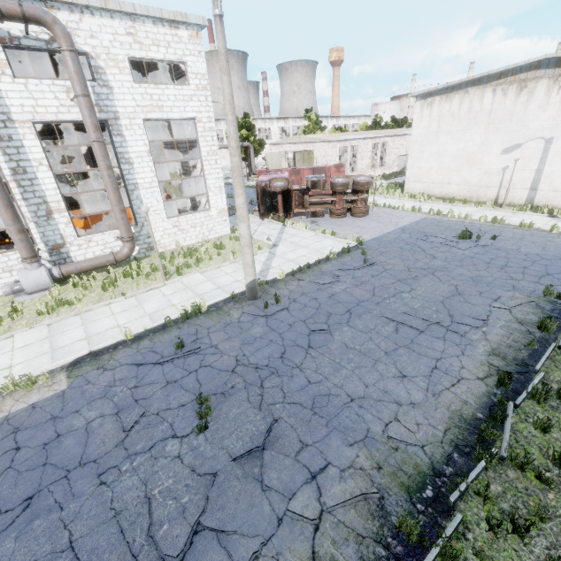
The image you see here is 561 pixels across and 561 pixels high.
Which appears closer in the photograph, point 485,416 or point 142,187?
point 485,416

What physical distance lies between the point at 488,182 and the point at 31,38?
27692 millimetres

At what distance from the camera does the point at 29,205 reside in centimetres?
1268

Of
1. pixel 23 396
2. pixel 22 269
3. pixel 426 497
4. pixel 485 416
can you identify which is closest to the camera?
pixel 426 497

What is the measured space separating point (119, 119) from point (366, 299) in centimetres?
1430

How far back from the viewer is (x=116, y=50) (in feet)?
42.3

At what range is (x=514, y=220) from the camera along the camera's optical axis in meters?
17.9

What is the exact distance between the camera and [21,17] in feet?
33.2

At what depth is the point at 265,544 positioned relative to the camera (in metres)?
4.38

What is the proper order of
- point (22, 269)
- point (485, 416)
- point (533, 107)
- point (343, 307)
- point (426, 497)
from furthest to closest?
point (533, 107) → point (22, 269) → point (343, 307) → point (485, 416) → point (426, 497)

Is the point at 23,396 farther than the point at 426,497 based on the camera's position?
Yes

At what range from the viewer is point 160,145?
77.8 feet

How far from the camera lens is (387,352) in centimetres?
802

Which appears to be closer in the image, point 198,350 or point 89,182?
point 198,350

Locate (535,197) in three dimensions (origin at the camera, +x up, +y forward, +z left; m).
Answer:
(5.74, 19.72, -17.71)

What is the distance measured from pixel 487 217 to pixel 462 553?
747 inches

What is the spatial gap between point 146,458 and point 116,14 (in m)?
17.4

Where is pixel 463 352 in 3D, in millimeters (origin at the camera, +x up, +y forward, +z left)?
(-1991, 7831, -5046)

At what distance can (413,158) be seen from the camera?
25.2m

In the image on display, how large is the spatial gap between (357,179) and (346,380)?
1646 cm

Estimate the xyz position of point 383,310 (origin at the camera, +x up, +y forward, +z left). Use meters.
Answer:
(-1.03, 9.87, -3.59)

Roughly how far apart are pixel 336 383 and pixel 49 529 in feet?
19.8

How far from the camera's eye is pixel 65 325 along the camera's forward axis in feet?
34.0
